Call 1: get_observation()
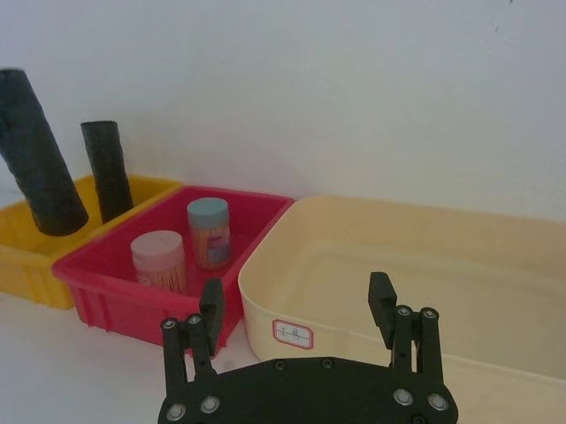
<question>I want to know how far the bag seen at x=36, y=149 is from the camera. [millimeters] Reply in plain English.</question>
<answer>The depth of the bag seen at x=36, y=149 is 288 millimetres.</answer>
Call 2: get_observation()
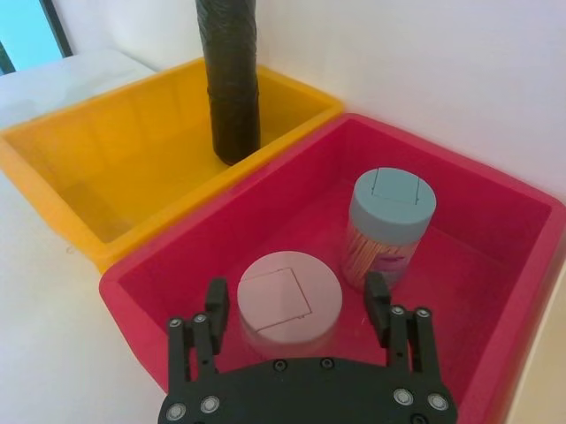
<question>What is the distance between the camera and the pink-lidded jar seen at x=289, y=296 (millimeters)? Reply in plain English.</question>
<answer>The distance between the camera and the pink-lidded jar seen at x=289, y=296 comes out to 160 millimetres.</answer>
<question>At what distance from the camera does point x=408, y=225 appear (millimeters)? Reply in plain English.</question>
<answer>The distance between the lens and point x=408, y=225 is 195 millimetres.</answer>
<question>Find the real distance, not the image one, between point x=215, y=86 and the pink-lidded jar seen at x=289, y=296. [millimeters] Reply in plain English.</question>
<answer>Between point x=215, y=86 and the pink-lidded jar seen at x=289, y=296, the distance is 193 millimetres.</answer>
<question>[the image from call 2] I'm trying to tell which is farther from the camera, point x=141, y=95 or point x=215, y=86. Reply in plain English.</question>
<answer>As for point x=141, y=95 and point x=215, y=86, the farther away is point x=141, y=95.</answer>
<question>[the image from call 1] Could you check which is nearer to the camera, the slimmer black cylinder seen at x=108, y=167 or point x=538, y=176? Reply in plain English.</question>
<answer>Weighing the slimmer black cylinder seen at x=108, y=167 against point x=538, y=176 for camera distance, the nearer is point x=538, y=176.</answer>
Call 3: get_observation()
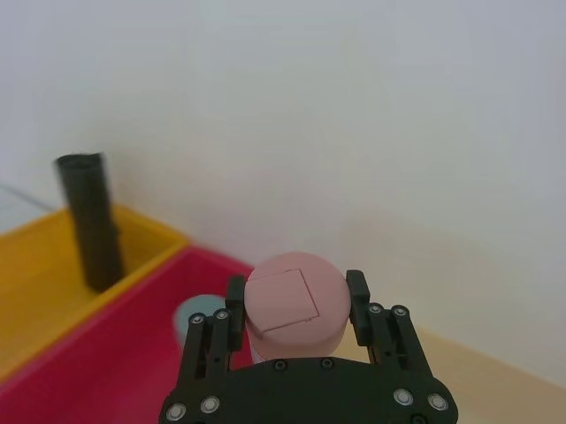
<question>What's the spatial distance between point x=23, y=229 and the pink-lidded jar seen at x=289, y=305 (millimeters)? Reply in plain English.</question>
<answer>Measured point to point, point x=23, y=229 and the pink-lidded jar seen at x=289, y=305 are 379 millimetres apart.</answer>
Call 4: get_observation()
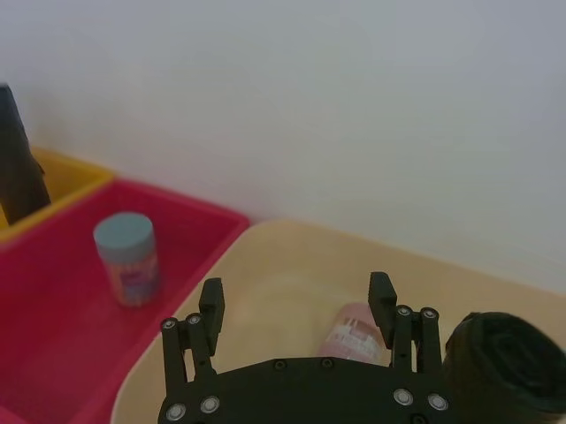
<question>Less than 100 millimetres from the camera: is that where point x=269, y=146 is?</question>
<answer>no</answer>
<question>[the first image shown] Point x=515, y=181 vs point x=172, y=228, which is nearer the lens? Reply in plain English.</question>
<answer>For point x=515, y=181 versus point x=172, y=228, closer to the camera is point x=515, y=181.</answer>
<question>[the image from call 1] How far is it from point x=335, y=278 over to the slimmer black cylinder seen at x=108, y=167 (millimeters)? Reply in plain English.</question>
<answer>The vector from point x=335, y=278 to the slimmer black cylinder seen at x=108, y=167 has a length of 333 millimetres.</answer>
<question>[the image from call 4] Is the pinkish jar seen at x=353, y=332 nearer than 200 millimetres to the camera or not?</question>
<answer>no</answer>
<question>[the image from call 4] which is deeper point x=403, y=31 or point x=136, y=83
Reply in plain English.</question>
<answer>Of point x=403, y=31 and point x=136, y=83, the more distant from the viewpoint is point x=136, y=83.</answer>
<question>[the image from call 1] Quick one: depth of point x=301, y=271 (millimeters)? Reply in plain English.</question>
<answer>The camera sees point x=301, y=271 at a depth of 437 millimetres.</answer>
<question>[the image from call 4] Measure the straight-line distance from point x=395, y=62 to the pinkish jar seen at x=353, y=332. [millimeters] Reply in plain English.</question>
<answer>Measured in 3D, the distance from point x=395, y=62 to the pinkish jar seen at x=353, y=332 is 237 millimetres.</answer>
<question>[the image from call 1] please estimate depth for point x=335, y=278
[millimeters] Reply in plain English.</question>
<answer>In camera coordinates, point x=335, y=278 has a depth of 426 millimetres.</answer>
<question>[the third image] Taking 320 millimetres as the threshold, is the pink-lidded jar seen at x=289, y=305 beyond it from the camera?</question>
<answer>no</answer>
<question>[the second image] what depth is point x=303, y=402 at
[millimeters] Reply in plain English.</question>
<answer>Point x=303, y=402 appears at a camera distance of 99 millimetres.</answer>
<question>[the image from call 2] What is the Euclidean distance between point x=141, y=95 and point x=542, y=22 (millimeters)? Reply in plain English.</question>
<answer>The distance from point x=141, y=95 to point x=542, y=22 is 314 millimetres.</answer>
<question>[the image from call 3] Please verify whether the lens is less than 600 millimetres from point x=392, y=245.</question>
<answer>yes</answer>
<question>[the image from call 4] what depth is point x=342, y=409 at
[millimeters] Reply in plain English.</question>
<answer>Along the camera's viewing axis, point x=342, y=409 is 98 millimetres out.</answer>
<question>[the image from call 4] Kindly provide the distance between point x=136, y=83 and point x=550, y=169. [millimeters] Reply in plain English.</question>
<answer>The segment joining point x=136, y=83 and point x=550, y=169 has a length of 365 millimetres.</answer>
